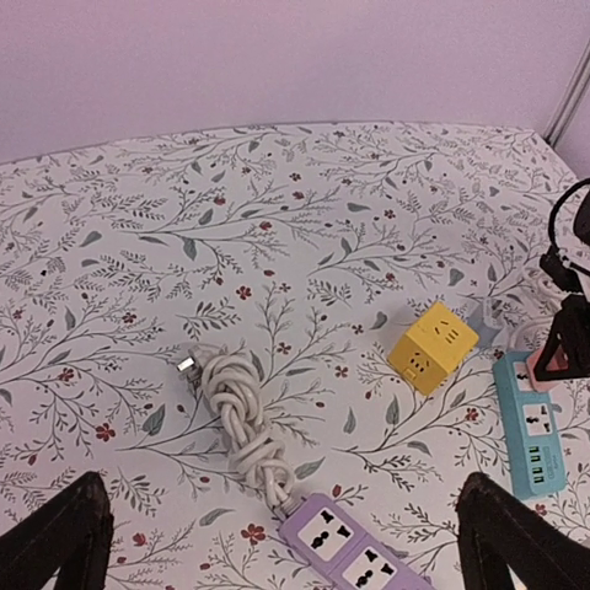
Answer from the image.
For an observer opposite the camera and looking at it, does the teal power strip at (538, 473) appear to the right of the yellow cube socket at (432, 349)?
no

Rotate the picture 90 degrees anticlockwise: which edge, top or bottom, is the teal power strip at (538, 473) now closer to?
top

